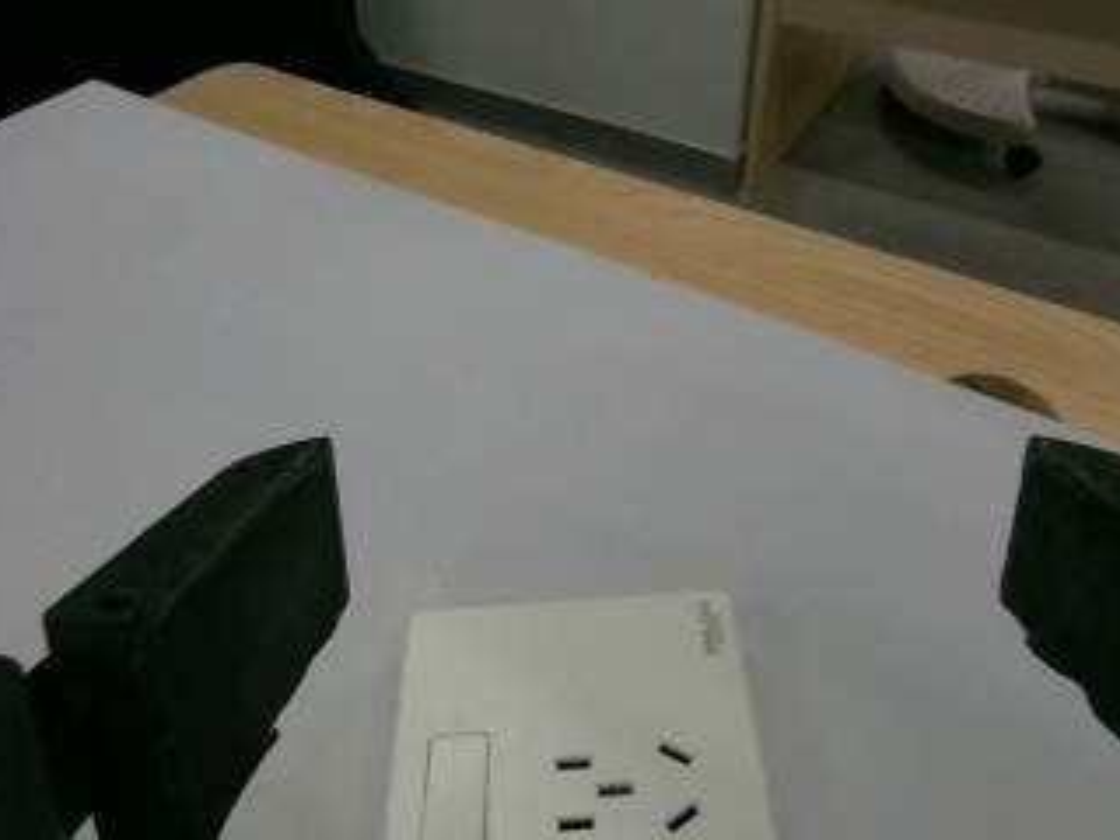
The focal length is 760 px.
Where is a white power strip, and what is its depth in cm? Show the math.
Pixel: (579, 740)
Endpoints: (400, 715), (750, 715)
Apparent size = 750 − 400 = 350 px
Physical size ≈ 8.3 cm
Distance = focal length × physical size ÷ apparent size = 760 × 8.3 ÷ 350 = 18.0 cm
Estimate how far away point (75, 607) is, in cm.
6.0
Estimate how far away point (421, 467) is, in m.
0.262
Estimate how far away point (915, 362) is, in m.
0.322
